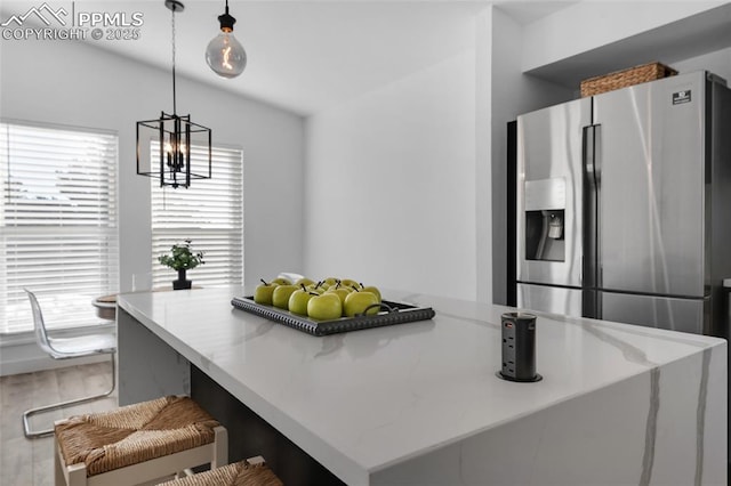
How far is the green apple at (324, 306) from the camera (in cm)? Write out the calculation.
Edge pixels: (307, 306), (342, 306)
Actual size ≈ 10.0 cm
Size in the image = 342 - 307 = 35 px
Focal length ≈ 490 px
Depth = focal length × actual size / size in the image = 490 × 10.0 / 35 = 140.0 cm
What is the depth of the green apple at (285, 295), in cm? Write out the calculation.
Edge pixels: (274, 289), (297, 289)
Actual size ≈ 7.7 cm
Size in the image = 297 - 274 = 23 px
Depth = focal length × actual size / size in the image = 490 × 7.7 / 23 = 164.0 cm
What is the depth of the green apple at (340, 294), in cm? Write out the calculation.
Edge pixels: (325, 291), (344, 301)
Actual size ≈ 6.6 cm
Size in the image = √((344 - 325)² + (301 - 291)²) = 21 px
Depth = focal length × actual size / size in the image = 490 × 6.6 / 21 = 154.0 cm
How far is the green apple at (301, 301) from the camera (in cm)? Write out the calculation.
Edge pixels: (307, 288), (294, 314)
Actual size ≈ 8.7 cm
Size in the image = √((307 - 294)² + (314 - 288)²) = 29 px
Depth = focal length × actual size / size in the image = 490 × 8.7 / 29 = 147.0 cm
